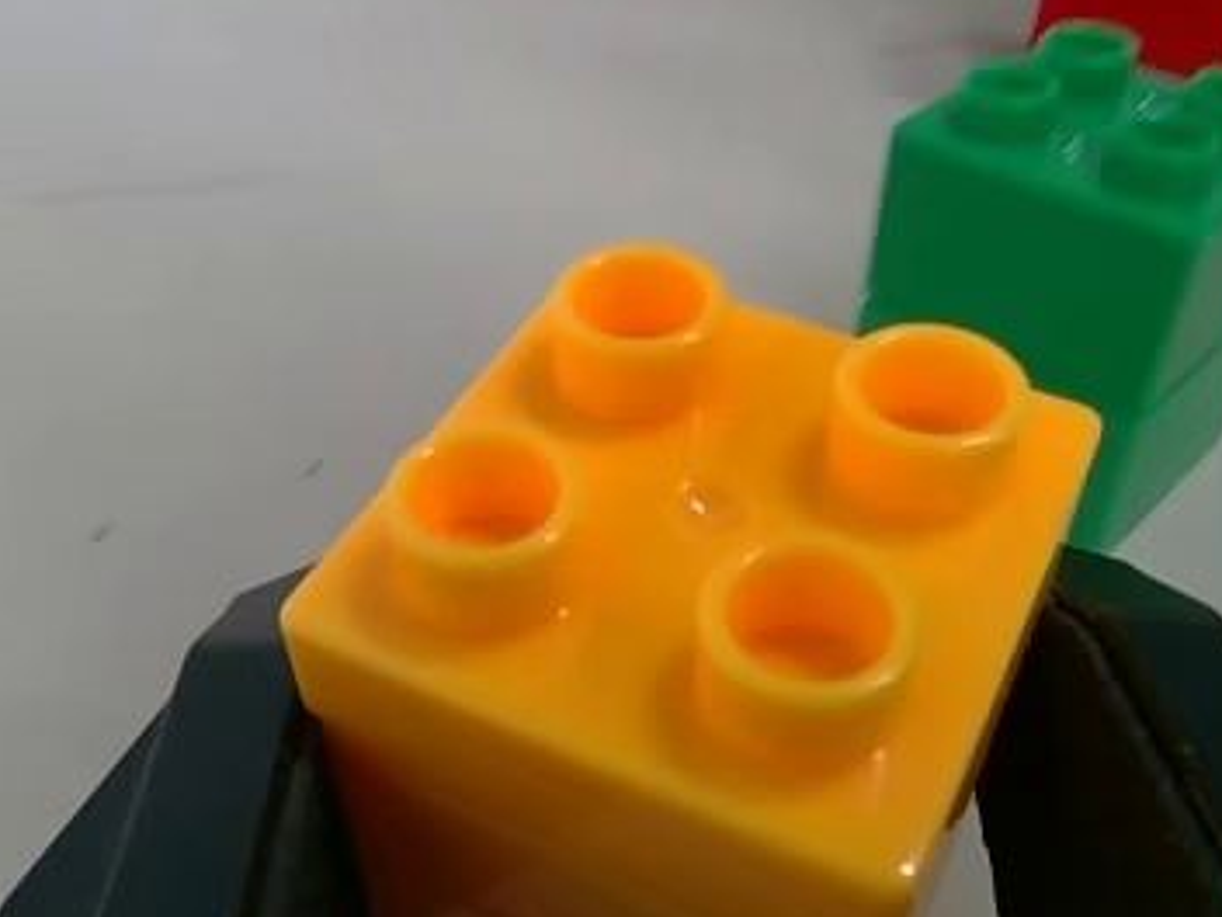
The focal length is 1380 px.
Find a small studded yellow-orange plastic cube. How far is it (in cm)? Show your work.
Pixel: (657, 651)
Edge pixels: (329, 552), (965, 794)
Size in the image = sqrt((965 - 329)**2 + (794 - 552)**2) = 680 px
Physical size ~ 3.5 cm
Depth = focal length * physical size / size in the image = 1380 * 3.5 / 680 = 7.1 cm
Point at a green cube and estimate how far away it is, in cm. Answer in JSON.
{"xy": [1088, 210], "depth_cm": 12.2}
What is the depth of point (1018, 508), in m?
0.08
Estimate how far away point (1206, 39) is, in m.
0.20
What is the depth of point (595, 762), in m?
0.07
